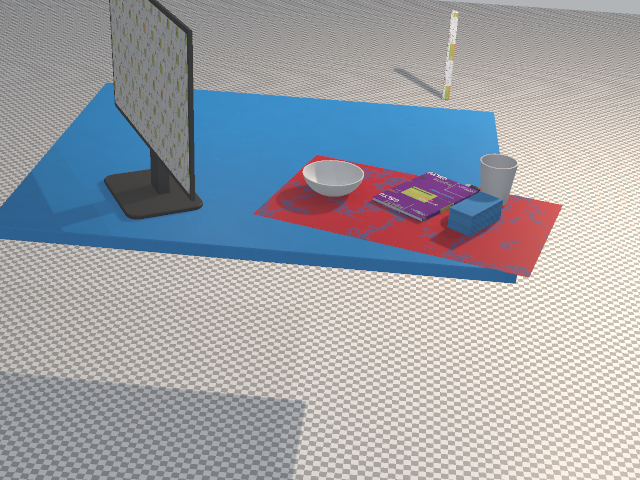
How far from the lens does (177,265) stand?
3.36m

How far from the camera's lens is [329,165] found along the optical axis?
7.658 feet

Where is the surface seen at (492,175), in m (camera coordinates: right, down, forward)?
(0.376, -0.141, 2.218)

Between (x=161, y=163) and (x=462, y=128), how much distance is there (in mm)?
901

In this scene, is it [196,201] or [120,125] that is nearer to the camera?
[196,201]

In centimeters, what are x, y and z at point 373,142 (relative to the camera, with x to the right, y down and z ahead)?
(13.4, -24.5, 255.7)

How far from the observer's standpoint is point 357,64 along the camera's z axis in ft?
17.31

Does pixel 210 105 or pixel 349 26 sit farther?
pixel 349 26

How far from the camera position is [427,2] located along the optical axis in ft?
21.06

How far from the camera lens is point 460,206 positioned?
2146 millimetres

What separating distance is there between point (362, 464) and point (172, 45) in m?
1.18

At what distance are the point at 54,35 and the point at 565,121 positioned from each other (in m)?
2.74

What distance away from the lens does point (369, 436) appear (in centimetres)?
262.7

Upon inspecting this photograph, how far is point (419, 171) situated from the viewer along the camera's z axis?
94.96 inches

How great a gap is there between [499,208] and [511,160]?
139 millimetres

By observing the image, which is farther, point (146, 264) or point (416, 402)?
point (146, 264)

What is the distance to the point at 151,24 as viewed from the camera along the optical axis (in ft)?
6.61
